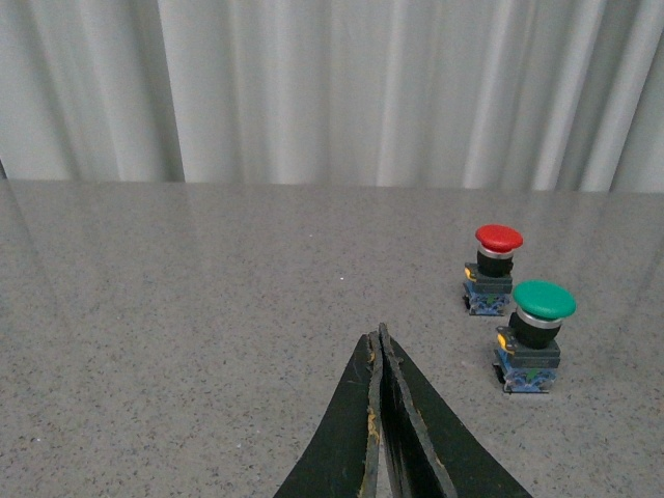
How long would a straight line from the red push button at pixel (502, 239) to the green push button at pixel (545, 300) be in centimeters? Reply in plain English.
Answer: In the real scene, the red push button at pixel (502, 239) and the green push button at pixel (545, 300) are separated by 8.6 cm, point to point.
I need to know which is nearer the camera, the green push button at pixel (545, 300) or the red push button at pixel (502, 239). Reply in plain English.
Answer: Of the green push button at pixel (545, 300) and the red push button at pixel (502, 239), the lower depth value goes to the green push button.
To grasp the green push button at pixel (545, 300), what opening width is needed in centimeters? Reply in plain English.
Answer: Measured across, the green push button at pixel (545, 300) comes to 3.7 cm.
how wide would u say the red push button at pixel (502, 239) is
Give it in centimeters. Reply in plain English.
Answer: Width-wise, the red push button at pixel (502, 239) comes in at 3.7 cm.
